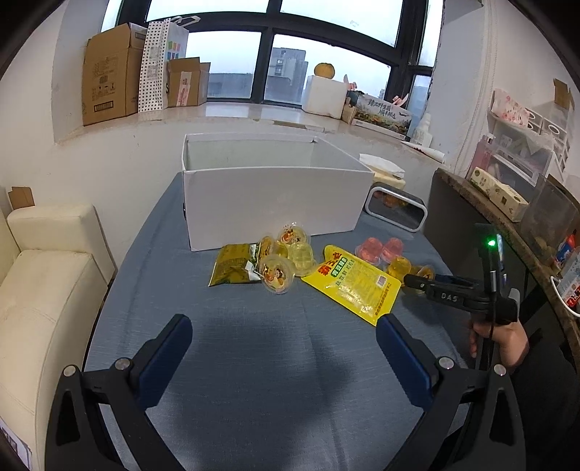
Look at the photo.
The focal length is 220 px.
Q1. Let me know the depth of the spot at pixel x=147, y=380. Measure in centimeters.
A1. 6.0 centimeters

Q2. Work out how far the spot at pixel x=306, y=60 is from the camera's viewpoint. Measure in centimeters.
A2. 79.6 centimeters

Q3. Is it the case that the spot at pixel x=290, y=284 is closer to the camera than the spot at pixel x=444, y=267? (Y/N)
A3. Y

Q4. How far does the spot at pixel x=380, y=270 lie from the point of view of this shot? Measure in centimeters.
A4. 30.1 centimeters

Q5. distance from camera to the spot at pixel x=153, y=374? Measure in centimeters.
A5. 6.5 centimeters

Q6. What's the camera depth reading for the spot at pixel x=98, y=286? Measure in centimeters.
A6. 60.5 centimeters

